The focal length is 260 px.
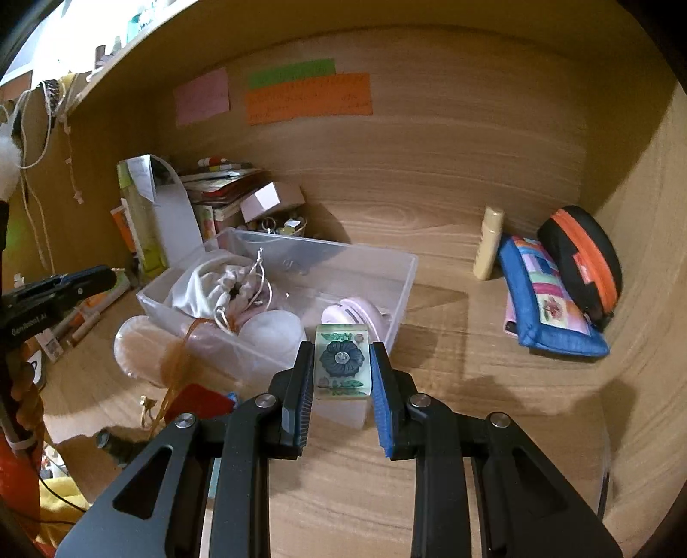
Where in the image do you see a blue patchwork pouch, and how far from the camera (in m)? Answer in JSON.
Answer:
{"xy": [545, 296], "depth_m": 0.203}

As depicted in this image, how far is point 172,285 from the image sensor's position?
260 millimetres

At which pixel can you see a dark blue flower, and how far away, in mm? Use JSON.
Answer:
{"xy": [342, 364], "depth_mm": 108}

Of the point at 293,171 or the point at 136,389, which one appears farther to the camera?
the point at 293,171

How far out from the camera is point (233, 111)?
347mm

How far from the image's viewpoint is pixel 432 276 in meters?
0.353

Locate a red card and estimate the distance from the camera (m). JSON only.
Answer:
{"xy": [198, 401], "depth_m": 0.187}

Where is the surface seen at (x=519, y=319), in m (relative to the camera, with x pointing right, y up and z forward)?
(0.173, -0.033, 0.212)

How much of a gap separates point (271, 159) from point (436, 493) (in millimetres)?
443

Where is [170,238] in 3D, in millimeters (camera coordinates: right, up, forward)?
(-290, 80, 384)

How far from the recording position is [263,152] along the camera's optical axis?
380 millimetres

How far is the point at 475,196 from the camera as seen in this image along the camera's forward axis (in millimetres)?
320

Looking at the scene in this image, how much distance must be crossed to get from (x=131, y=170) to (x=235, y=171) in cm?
18.3

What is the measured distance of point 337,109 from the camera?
31.1cm

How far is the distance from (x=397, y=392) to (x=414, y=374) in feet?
0.549

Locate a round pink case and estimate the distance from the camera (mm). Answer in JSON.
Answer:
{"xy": [357, 316], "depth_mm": 206}

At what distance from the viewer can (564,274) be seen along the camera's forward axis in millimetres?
205

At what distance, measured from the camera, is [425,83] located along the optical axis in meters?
0.253

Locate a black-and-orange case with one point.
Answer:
(580, 258)

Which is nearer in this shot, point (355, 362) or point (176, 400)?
point (355, 362)

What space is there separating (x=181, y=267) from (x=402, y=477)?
30.6cm

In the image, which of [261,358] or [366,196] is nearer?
[261,358]

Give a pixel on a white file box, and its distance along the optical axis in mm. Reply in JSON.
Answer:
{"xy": [168, 215], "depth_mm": 354}
